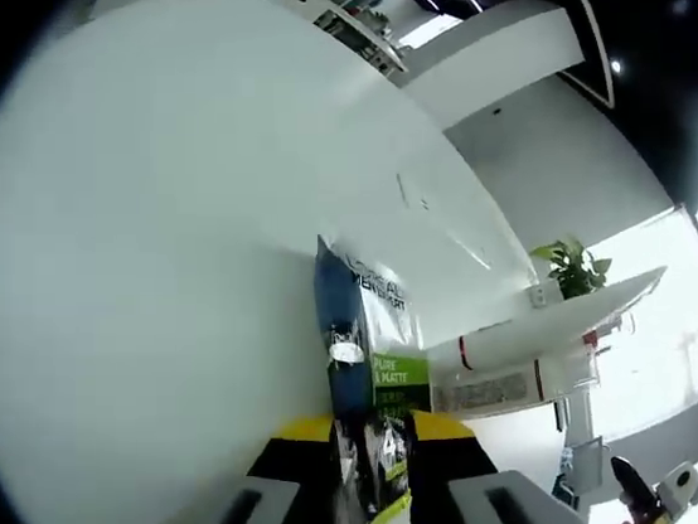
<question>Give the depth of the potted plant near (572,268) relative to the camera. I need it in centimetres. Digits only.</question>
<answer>71.7</answer>
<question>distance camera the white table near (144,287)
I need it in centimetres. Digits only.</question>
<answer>8.6</answer>
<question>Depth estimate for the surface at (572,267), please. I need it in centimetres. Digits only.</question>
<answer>71.8</answer>
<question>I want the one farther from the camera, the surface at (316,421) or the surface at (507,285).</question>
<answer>surface at (507,285)</answer>
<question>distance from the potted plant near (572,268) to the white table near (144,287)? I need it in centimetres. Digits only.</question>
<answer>109.2</answer>
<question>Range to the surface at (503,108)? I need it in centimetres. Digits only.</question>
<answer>246.9</answer>
